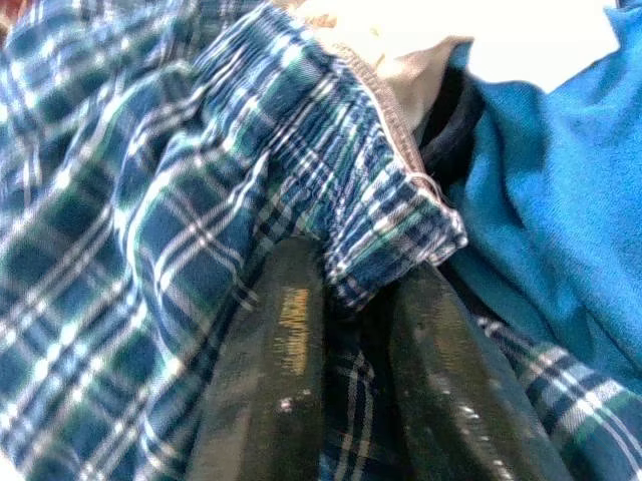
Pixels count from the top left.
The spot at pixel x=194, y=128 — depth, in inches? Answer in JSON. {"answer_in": 4}
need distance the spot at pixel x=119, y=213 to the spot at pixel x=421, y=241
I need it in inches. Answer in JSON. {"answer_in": 3}
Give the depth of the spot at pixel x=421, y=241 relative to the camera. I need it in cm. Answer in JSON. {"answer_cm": 7}
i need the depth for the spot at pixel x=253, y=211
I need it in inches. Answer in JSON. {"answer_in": 4}
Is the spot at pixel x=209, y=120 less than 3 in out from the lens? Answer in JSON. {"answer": false}
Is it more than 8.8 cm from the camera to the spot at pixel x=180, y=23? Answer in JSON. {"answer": true}
